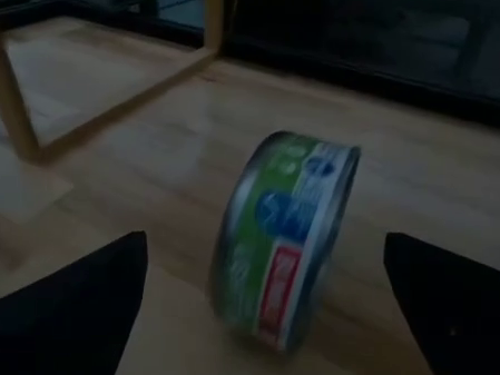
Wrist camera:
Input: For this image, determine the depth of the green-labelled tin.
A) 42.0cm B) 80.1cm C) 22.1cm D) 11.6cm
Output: D
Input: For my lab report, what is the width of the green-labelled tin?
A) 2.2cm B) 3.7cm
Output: B
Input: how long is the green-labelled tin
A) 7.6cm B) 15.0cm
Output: A
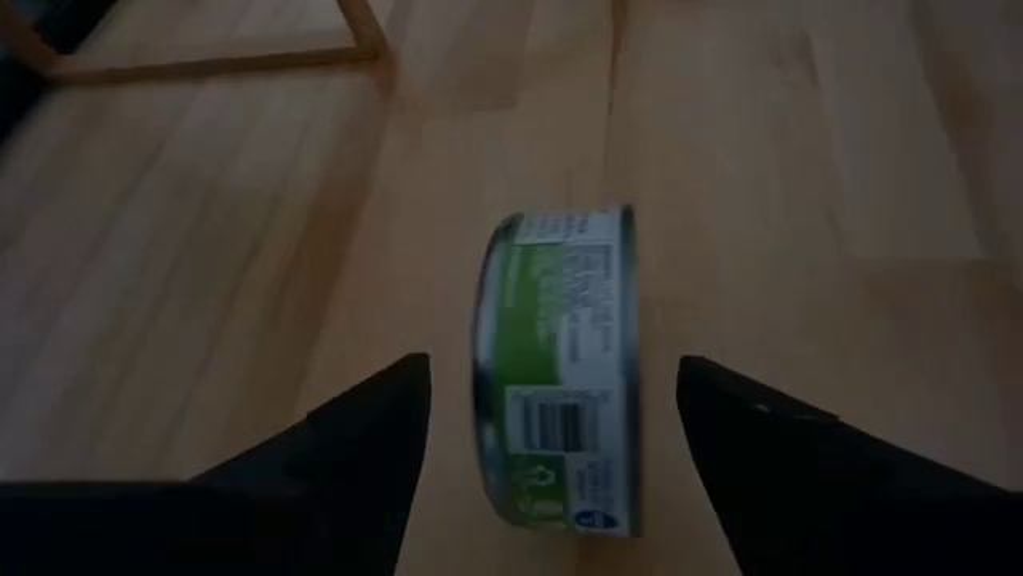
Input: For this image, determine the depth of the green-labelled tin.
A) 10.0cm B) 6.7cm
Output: A
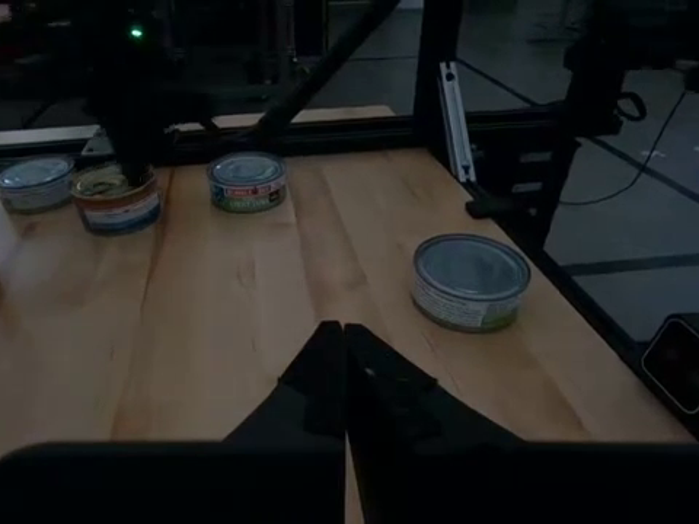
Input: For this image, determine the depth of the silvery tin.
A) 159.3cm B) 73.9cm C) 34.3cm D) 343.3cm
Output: C
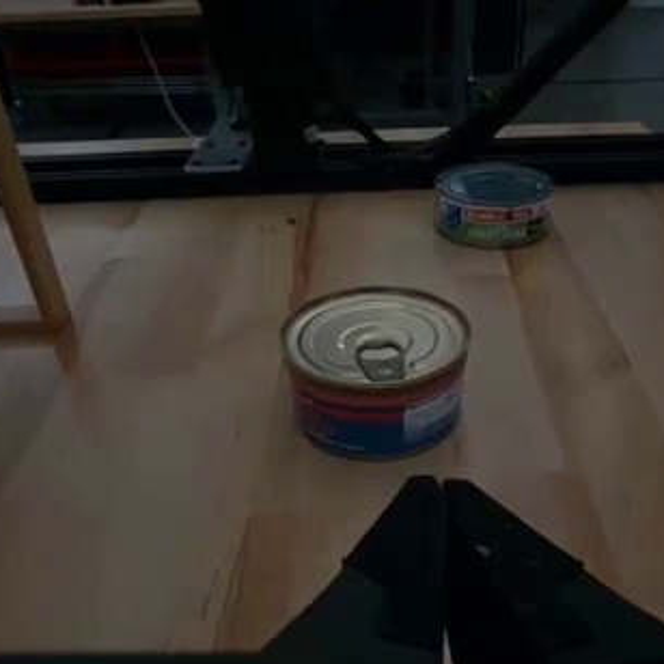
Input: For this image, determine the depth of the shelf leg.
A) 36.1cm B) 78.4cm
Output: A
